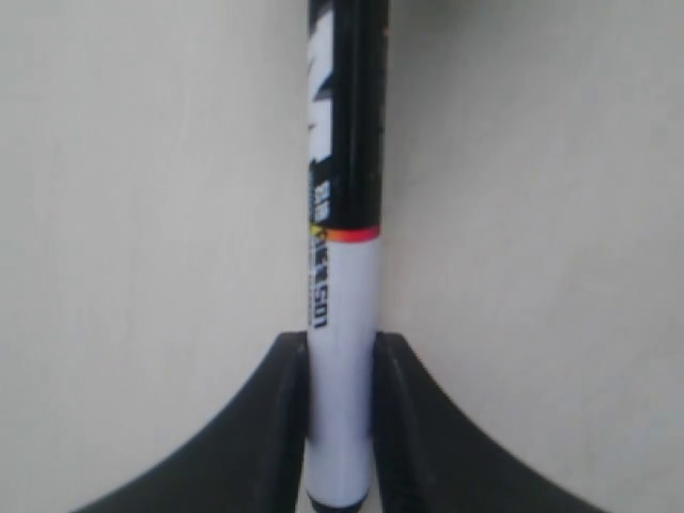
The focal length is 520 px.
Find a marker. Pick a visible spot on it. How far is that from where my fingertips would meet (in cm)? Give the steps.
Where the fingertips would meet: pixel (347, 373), depth: about 12.0 cm
Marker: pixel (347, 29), depth: about 8.7 cm
Forward = object depth - fingertip depth = 8.7 - 12.0 = -3.3 cm
Right of the fingertips: about 0.0 cm
Down from the fingertips: about -6.5 cm
Total distance = sqrt(forward^2 + right^2 + down^2) = sqrt((-3.3)^2 + 0.0^2 + (-6.5)^2) = 7.3 cm
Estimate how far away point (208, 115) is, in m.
0.14
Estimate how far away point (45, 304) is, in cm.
21.3
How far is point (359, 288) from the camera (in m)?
0.10
